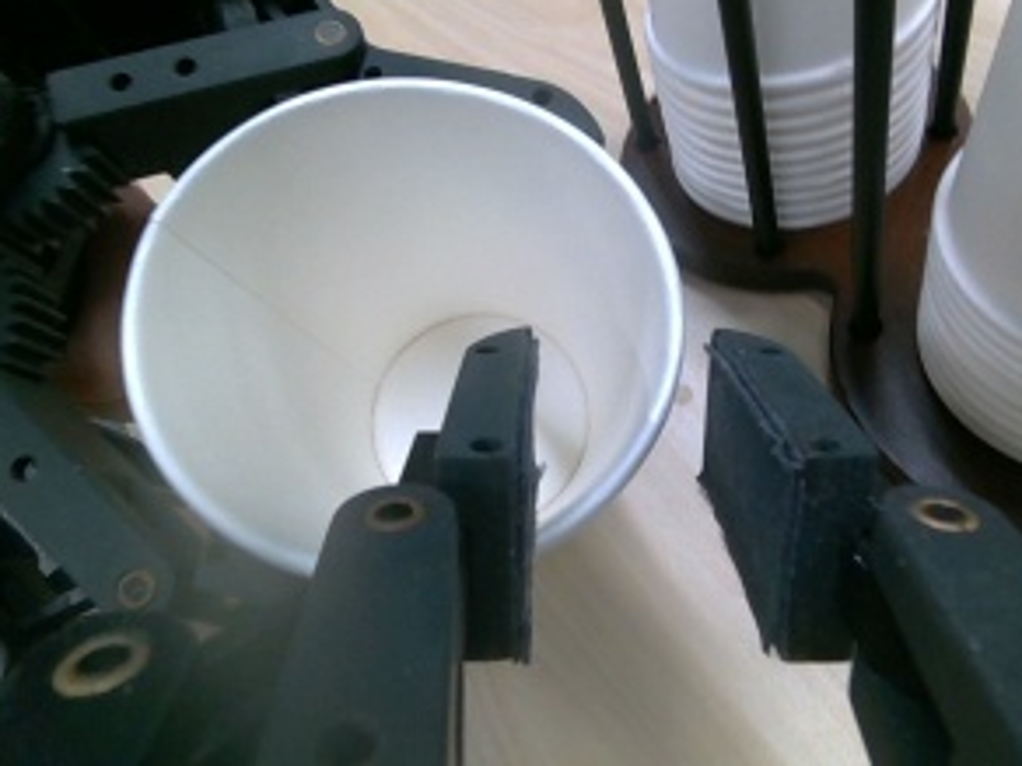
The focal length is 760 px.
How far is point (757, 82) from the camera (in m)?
0.171
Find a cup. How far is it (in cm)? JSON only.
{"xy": [397, 299], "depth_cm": 14.8}
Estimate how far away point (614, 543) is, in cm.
19.5
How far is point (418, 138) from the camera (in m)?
0.120
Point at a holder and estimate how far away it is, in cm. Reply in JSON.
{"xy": [939, 435], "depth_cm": 17.6}
